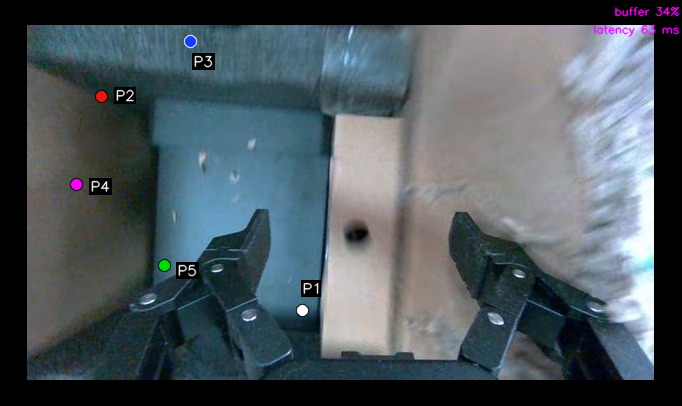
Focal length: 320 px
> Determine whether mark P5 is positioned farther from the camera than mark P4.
Yes.
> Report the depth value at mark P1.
Around 32.4 cm.
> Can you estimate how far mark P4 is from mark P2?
Around 7.9 cm.
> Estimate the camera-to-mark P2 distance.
Around 27.5 cm.
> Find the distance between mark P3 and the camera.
Around 21.6 cm.
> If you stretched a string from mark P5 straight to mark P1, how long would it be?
Around 14.2 cm.
